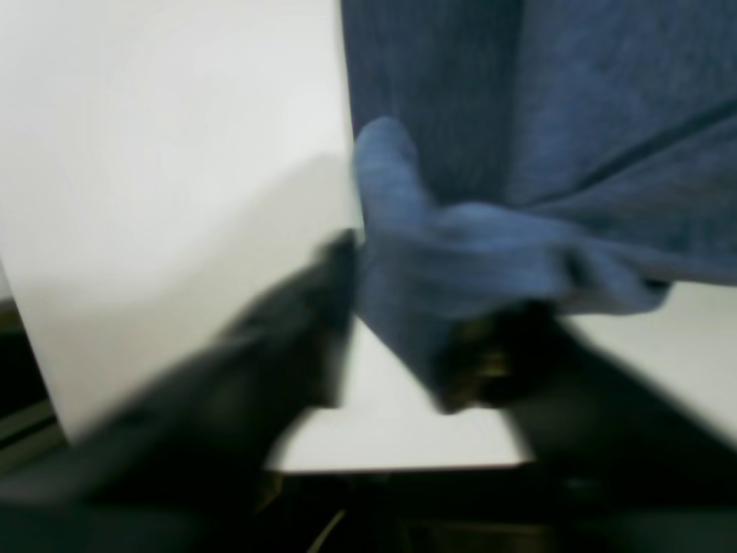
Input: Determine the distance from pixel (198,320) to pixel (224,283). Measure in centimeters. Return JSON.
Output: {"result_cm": 3.3}
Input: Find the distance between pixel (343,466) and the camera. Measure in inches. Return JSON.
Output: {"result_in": 9.2}
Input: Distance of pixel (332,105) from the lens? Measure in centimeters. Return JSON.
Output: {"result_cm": 19.7}
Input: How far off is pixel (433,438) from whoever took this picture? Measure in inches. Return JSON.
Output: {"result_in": 8.2}
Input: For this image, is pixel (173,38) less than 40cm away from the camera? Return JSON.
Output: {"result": true}
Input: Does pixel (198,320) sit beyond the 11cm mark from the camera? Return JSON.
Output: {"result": true}
